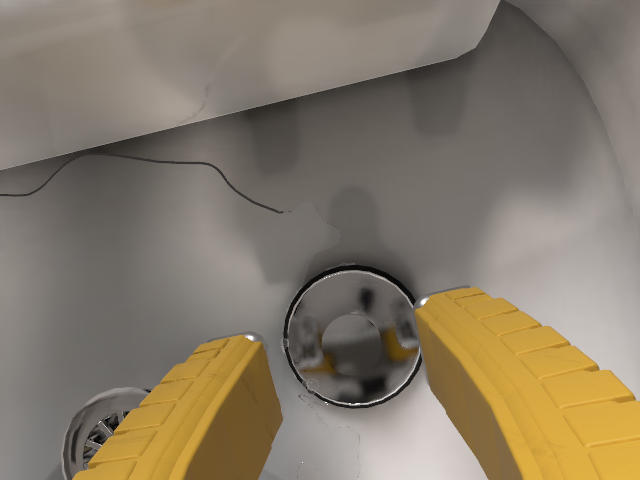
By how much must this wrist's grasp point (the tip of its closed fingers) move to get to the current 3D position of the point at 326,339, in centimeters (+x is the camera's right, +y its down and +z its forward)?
(-0.6, -0.2, 2.9)

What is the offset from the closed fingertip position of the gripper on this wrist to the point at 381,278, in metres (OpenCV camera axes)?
(0.015, -0.021, 0.049)

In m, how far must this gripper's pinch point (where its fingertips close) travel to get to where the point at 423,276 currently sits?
0.068

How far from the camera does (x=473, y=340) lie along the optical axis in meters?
0.127

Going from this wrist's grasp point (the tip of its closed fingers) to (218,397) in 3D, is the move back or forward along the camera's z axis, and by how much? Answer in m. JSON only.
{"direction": "back", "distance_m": 0.032}

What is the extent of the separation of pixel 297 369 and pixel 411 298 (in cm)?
5.0

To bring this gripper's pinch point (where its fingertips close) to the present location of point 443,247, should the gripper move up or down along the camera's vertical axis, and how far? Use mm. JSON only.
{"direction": "up", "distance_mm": 32}

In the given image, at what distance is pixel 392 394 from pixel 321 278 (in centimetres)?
5.0

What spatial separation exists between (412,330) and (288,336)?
0.151 ft

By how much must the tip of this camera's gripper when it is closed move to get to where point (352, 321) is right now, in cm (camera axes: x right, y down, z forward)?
(0.3, -0.8, 2.8)

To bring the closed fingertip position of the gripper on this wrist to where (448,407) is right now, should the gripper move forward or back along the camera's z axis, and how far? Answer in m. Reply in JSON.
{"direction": "back", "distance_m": 0.020}

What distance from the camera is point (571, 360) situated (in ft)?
0.349

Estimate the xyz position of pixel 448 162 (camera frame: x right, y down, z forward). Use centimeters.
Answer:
(4.9, -3.0, 22.2)

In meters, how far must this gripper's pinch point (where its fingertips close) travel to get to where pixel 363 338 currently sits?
0.028

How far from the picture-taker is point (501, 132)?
0.221 meters

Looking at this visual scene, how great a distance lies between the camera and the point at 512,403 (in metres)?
0.101

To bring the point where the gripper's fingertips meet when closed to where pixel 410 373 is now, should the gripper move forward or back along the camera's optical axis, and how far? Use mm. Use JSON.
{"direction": "forward", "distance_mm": 46}

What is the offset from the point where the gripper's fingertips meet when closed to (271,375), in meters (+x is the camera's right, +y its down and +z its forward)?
(-0.022, 0.004, 0.000)

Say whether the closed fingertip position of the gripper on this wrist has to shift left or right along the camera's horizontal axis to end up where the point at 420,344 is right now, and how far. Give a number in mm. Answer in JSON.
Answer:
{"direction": "right", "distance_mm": 20}

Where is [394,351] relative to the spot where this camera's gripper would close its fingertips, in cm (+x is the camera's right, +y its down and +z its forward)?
(2.0, 0.6, 4.7)
